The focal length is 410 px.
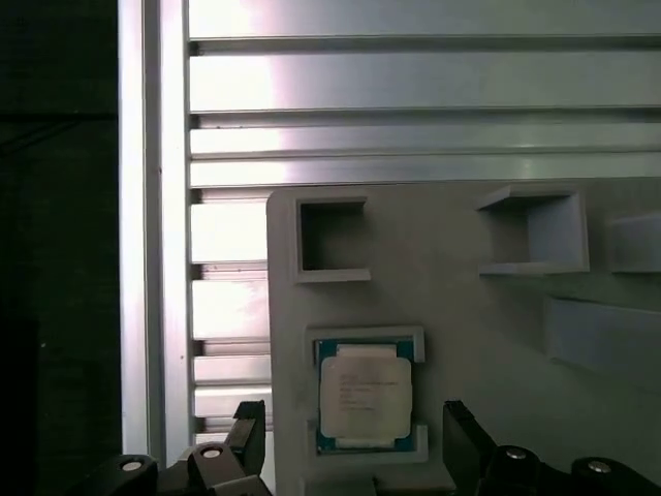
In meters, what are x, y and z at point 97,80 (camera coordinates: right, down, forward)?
(-0.610, -0.454, 1.071)

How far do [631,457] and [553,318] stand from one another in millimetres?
84

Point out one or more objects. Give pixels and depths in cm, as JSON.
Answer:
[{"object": "cpu", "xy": [364, 397], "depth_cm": 19.2}]

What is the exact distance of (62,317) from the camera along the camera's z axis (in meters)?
1.042

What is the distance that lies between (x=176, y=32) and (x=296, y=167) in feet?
0.323

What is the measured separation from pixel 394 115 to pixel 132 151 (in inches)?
5.53

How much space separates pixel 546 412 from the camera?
210 millimetres

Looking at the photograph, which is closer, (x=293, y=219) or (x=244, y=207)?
(x=293, y=219)

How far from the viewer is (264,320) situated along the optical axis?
0.215 meters

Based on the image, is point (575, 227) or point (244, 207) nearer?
point (575, 227)

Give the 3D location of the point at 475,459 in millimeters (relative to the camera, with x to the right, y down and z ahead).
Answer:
(39, 55, 108)

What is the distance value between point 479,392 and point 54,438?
1193mm

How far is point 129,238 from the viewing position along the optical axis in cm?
21.4

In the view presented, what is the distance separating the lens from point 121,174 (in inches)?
8.49

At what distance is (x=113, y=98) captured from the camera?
3.509 feet

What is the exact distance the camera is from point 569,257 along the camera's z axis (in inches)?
7.01

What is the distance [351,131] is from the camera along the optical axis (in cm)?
21.9

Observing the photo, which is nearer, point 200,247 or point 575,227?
point 575,227
